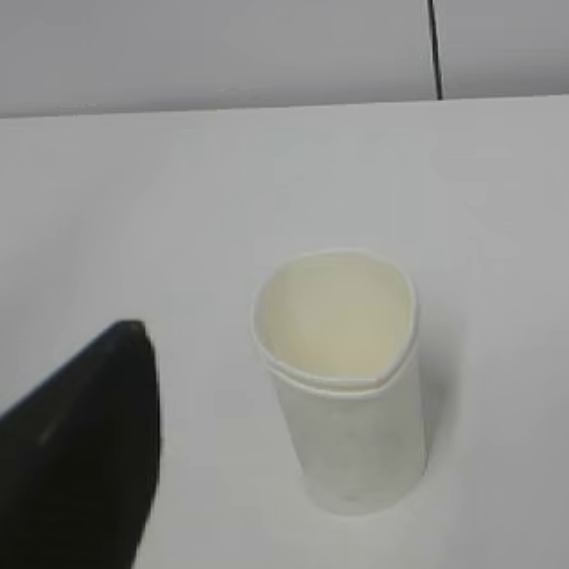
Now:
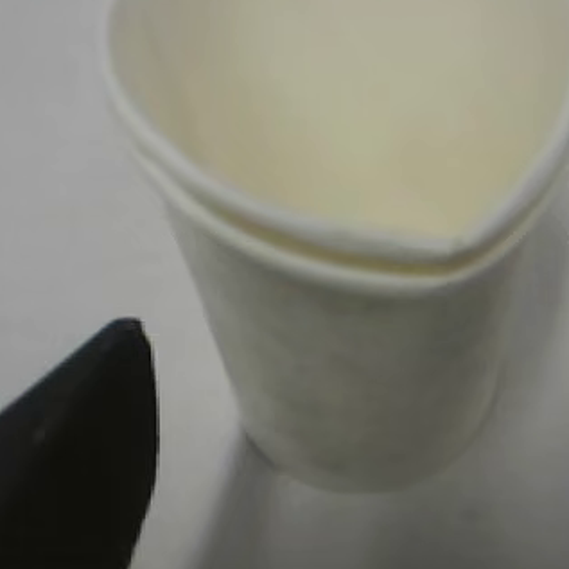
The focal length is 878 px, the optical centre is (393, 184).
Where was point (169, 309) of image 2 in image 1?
[263, 451]
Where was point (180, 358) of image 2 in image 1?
[273, 472]
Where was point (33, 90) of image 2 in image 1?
[166, 357]
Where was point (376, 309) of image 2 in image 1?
[355, 406]
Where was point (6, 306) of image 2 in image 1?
[183, 464]
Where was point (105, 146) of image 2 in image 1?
[212, 379]
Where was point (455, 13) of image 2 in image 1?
[371, 294]
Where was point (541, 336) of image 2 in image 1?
[442, 431]
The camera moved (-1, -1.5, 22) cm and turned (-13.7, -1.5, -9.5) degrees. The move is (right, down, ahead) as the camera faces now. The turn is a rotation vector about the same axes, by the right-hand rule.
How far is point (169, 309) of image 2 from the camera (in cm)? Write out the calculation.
Match in image 1: (263, 451)
Lens distortion: small
With the camera's turn undone = (263, 451) rotated by (13.7, 1.5, 9.5) degrees = (268, 212)
Parallax in x = 268 - 169 = 99 px
Pixels from centre = 268 - 393 = -125 px
Depth = (focal length × move right - pixels from centre × move ahead) / parallax = (878 × (-1) - (-125) × 22) / 99 = (-878 - (-2750)) / 99 = 1872 / 99 = 18.9 cm
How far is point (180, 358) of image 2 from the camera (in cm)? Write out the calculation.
Match in image 1: (273, 472)
Lens distortion: small
With the camera's turn undone = (273, 472) rotated by (13.7, 1.5, 9.5) degrees = (274, 232)
Parallax in y = 232 - 358 = -126 px
Pixels from centre = 232 - 184 = 48 px
Depth = (focal length × move down - pixels from centre × move ahead) / parallax = (878 × (-1.5) - 48 × 22) / (-126) = (-1317 - 1056) / (-126) = -2373 / (-126) = 18.8 cm
